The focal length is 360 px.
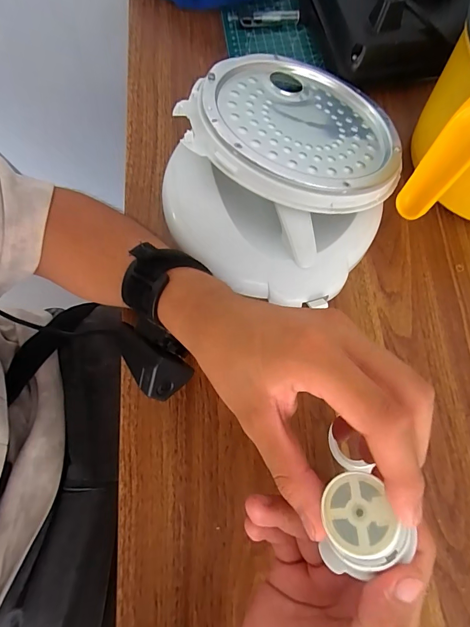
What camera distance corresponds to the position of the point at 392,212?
32.6 cm

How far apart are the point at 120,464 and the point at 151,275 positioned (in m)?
0.153

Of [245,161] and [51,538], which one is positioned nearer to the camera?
[245,161]

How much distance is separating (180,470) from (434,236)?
306 millimetres

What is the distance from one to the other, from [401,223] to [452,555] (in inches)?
10.78

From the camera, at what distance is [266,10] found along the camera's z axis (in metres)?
0.412

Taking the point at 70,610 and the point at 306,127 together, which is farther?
the point at 70,610

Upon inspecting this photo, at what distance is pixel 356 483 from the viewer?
0.491 feet

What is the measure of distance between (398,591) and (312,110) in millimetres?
355

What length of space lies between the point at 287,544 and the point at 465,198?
0.303 m

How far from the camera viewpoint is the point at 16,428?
1.346 ft

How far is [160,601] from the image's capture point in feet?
0.823

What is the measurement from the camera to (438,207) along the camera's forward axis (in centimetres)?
32.9

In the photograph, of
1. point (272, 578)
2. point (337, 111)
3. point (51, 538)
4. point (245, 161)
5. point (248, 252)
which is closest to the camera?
point (272, 578)

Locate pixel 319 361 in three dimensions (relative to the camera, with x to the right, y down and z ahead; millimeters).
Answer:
(35, 19, 143)

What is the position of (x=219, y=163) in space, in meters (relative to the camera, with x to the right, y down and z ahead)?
(-0.011, -0.117, 0.279)

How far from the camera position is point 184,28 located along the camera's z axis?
42.9 centimetres

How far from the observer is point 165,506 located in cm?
26.9

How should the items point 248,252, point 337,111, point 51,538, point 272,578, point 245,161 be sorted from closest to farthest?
point 272,578 < point 245,161 < point 248,252 < point 337,111 < point 51,538

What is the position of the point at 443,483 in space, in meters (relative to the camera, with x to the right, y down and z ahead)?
(0.163, 0.131, 0.264)

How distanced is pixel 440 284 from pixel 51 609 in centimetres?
48.3

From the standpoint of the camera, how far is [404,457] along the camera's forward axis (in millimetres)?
129

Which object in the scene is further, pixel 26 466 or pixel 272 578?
pixel 26 466
